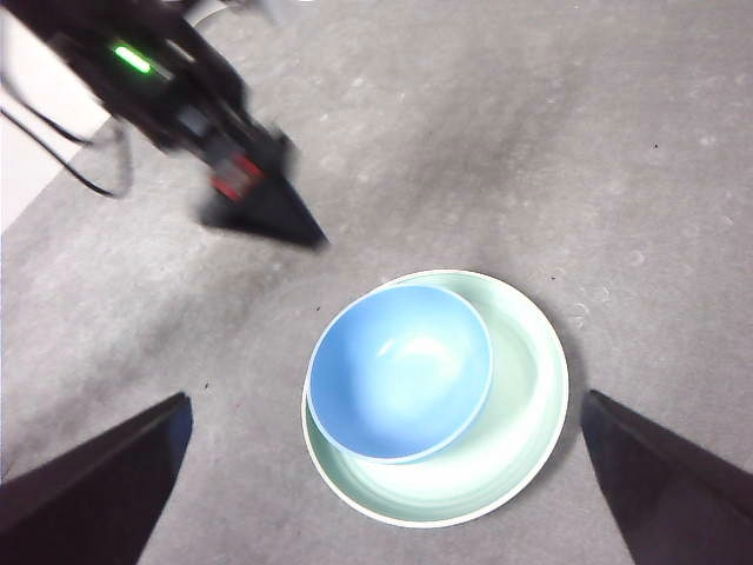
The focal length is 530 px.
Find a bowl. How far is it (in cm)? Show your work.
Pixel: (399, 370)
Opposite edges: (399, 287), (399, 460)
Span in pixels = 460 - 287 = 173 px
Physical span: about 12.6 cm
Distance = focal length * physical span / span in pixels = 530 * 12.6 / 173 = 38.6 cm
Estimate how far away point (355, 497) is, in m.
0.370
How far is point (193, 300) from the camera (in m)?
0.542
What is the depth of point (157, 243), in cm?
61.7
